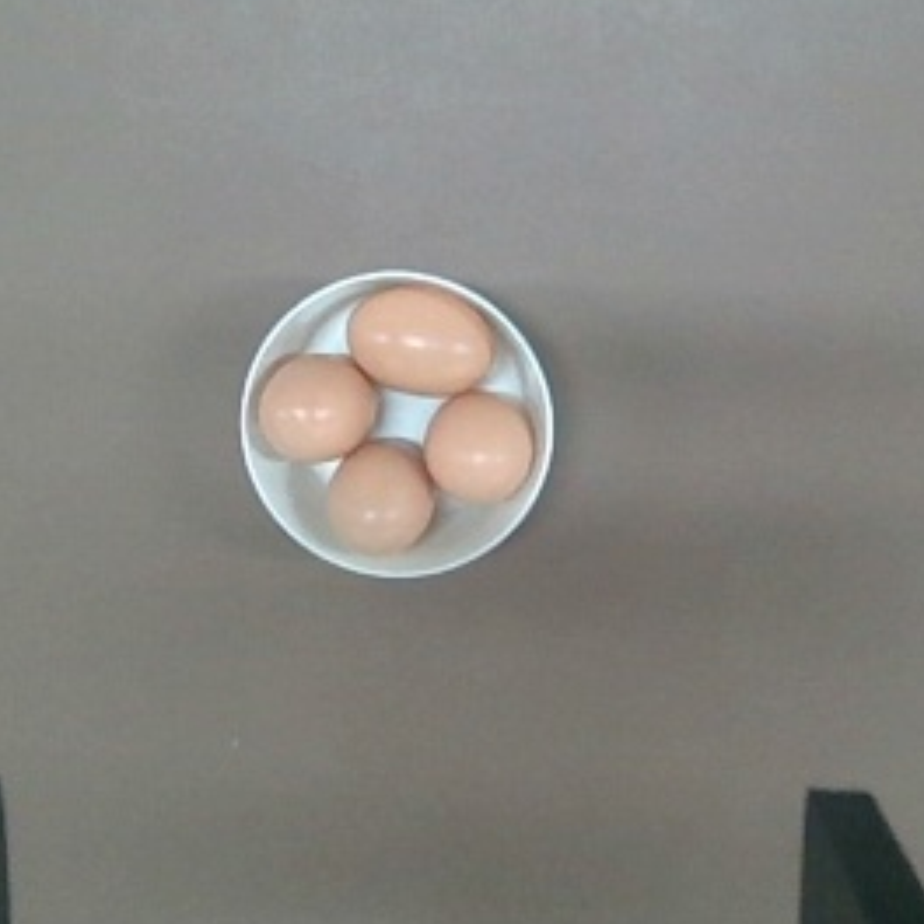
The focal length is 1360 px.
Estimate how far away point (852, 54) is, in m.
0.534
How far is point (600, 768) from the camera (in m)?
0.582
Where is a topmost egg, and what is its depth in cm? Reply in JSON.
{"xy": [421, 341], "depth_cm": 51.2}
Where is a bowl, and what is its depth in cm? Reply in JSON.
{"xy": [470, 530], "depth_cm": 52.9}
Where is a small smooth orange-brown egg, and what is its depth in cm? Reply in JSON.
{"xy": [477, 435], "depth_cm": 51.5}
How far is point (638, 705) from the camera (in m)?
0.577
